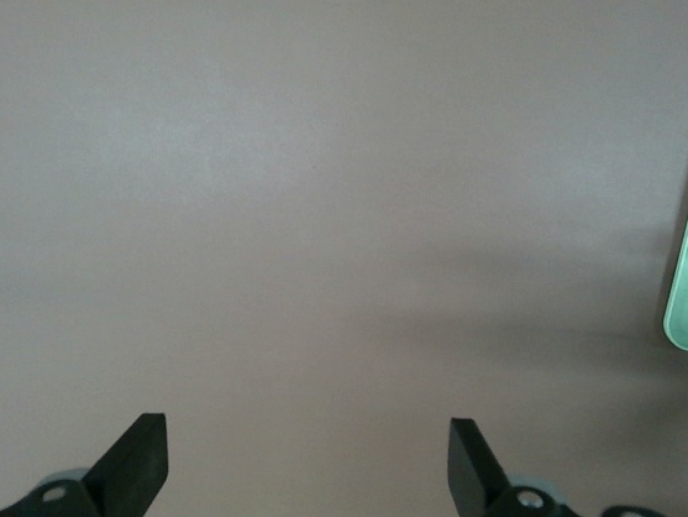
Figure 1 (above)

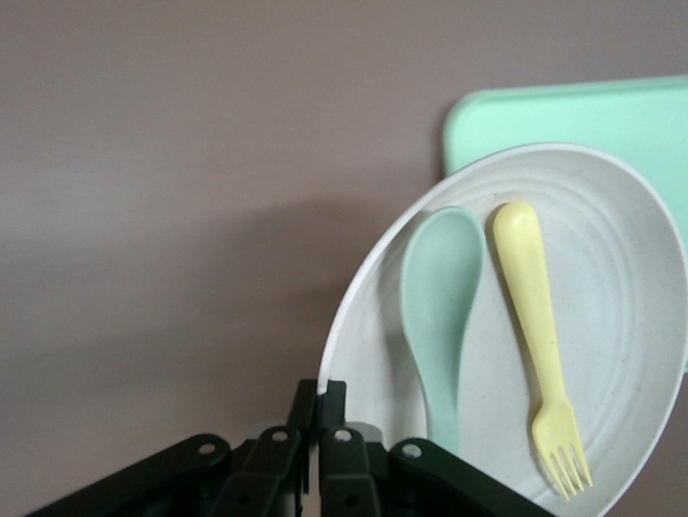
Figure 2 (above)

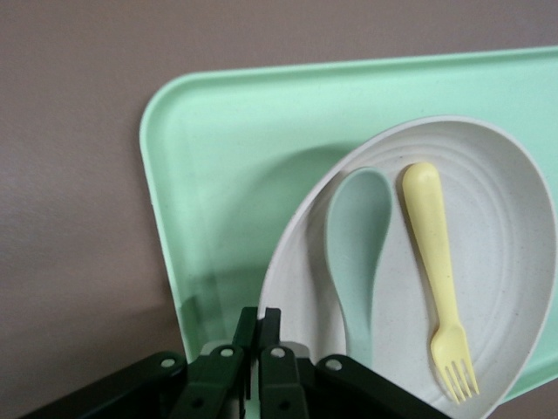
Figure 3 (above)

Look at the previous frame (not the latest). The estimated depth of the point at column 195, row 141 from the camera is 11.5 in.
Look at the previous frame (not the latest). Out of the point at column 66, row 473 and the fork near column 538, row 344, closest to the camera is the fork near column 538, row 344.
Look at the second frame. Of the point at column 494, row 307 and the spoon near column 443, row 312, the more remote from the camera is the point at column 494, row 307.
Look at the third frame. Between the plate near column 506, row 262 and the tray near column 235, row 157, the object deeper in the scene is the plate.
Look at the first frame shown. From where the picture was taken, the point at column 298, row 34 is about 21.2 in away.
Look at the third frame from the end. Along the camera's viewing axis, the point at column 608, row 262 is 22.2 in out.
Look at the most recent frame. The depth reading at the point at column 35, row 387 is 6.7 in.
